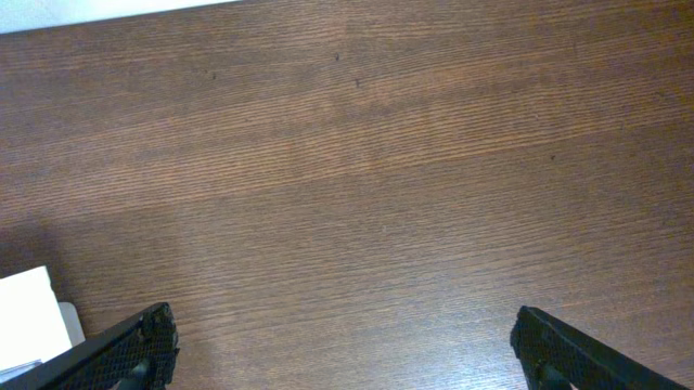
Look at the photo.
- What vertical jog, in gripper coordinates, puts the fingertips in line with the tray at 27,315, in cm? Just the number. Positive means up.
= -11
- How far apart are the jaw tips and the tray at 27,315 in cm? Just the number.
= 27
